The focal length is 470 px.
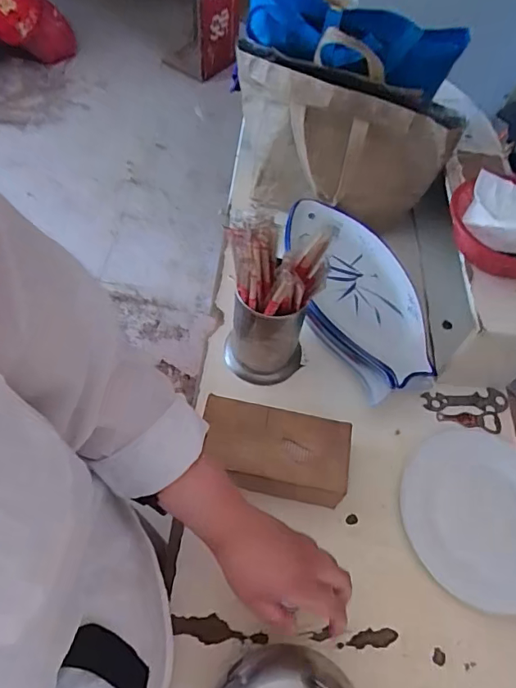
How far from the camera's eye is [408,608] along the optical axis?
0.566m

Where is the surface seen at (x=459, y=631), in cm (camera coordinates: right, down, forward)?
(23.8, 33.9, 55.7)

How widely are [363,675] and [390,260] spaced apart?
0.579 metres

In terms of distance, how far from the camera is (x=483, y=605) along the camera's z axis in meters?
0.582

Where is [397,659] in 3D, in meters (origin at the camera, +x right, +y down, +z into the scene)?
(0.159, 0.360, 0.540)

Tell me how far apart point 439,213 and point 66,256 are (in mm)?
681

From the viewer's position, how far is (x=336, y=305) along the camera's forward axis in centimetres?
73.2

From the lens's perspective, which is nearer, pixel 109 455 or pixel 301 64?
pixel 109 455

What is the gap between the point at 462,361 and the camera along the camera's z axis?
2.251 ft

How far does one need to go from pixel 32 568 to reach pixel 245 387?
509 mm

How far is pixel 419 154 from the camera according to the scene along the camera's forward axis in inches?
29.90

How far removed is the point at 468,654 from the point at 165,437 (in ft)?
1.455

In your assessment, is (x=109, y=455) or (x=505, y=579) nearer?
(x=109, y=455)

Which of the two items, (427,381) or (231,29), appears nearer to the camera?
(427,381)

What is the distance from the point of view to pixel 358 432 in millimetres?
681

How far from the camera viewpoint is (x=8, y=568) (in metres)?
0.204

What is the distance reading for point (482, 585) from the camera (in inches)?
23.44

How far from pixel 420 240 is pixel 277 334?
0.441 meters

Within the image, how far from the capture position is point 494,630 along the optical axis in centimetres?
56.1

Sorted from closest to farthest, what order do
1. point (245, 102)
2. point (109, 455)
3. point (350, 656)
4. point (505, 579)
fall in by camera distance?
point (109, 455) → point (350, 656) → point (505, 579) → point (245, 102)

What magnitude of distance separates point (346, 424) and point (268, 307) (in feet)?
0.622

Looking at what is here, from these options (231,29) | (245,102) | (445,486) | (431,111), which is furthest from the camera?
(231,29)

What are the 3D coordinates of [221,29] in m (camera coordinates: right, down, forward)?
(-0.168, -1.454, 2.184)
